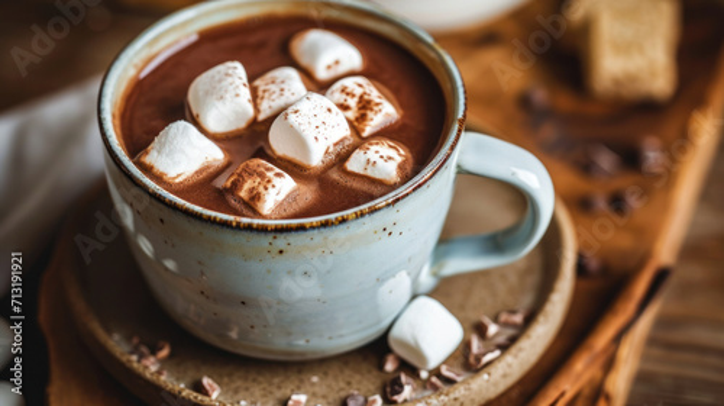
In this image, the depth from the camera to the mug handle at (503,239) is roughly 0.350 m.
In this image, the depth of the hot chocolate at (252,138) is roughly 0.327 m.
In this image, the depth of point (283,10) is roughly 0.364 m.
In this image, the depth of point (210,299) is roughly 0.318 m.
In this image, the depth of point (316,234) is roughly 0.296 m.
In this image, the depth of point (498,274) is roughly 0.369 m.
